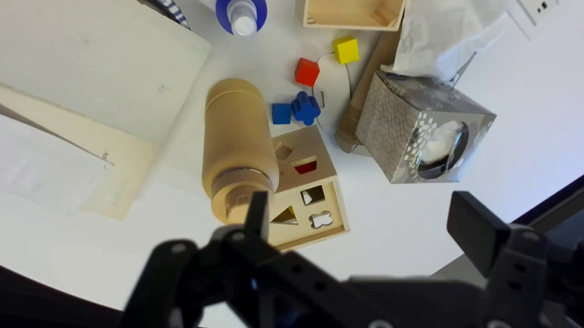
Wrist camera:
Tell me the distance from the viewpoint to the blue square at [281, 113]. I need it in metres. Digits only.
0.541

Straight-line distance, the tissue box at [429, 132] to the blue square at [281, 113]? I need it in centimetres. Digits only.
22.8

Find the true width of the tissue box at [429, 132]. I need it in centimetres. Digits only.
16.8

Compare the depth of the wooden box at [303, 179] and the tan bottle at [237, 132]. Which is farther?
wooden box

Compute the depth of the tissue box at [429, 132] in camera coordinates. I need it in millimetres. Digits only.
426

